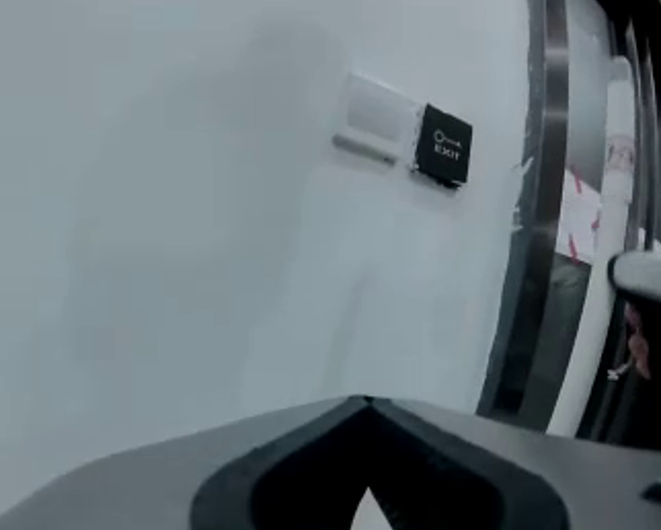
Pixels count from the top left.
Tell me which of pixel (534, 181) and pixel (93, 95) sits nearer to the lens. pixel (93, 95)
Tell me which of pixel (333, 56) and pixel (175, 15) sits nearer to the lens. pixel (175, 15)
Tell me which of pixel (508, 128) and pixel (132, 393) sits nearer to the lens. pixel (132, 393)
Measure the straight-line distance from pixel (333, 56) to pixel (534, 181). about 333 mm
